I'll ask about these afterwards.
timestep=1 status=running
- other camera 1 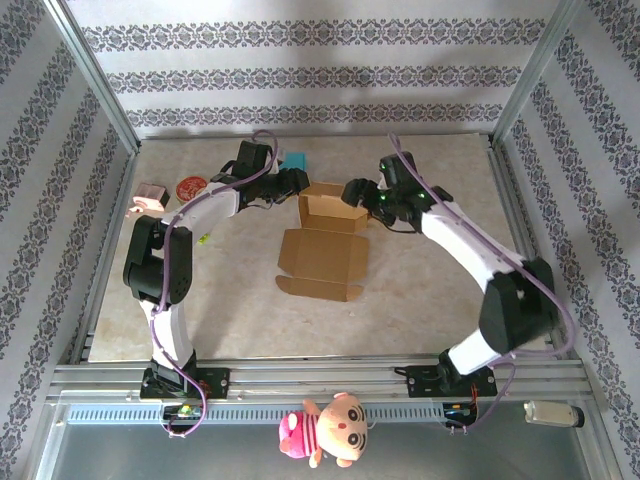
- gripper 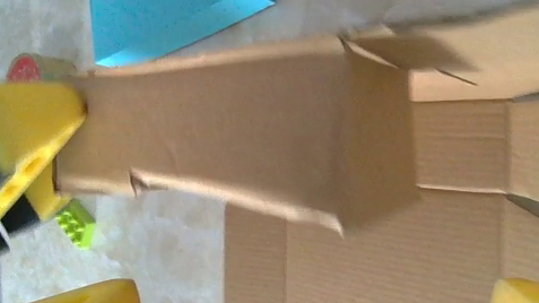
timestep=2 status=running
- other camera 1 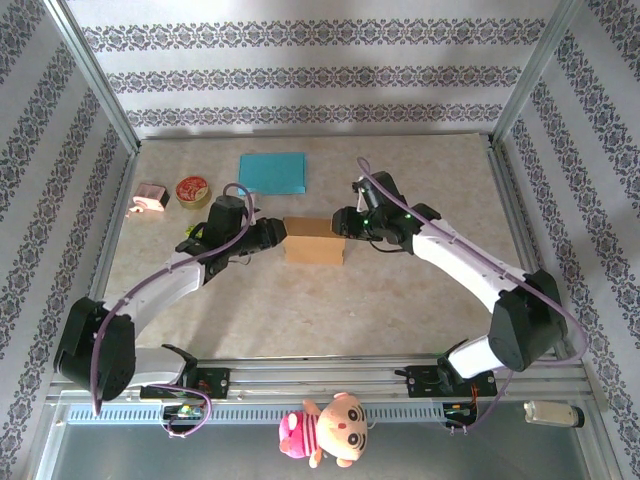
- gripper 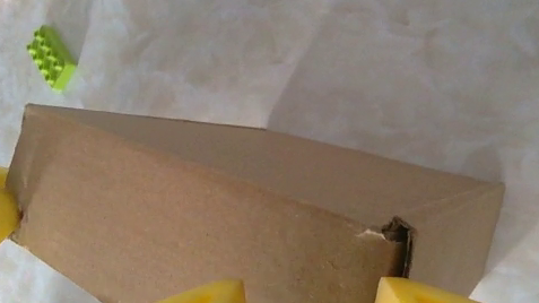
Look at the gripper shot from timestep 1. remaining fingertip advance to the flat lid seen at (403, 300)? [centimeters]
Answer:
12.0
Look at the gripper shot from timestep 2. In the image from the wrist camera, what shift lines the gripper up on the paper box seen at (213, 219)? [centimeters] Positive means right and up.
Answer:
-2.6, +0.2
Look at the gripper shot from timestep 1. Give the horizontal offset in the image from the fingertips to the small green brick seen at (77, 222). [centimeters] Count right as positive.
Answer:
-24.1
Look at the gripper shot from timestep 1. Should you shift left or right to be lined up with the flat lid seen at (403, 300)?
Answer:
right
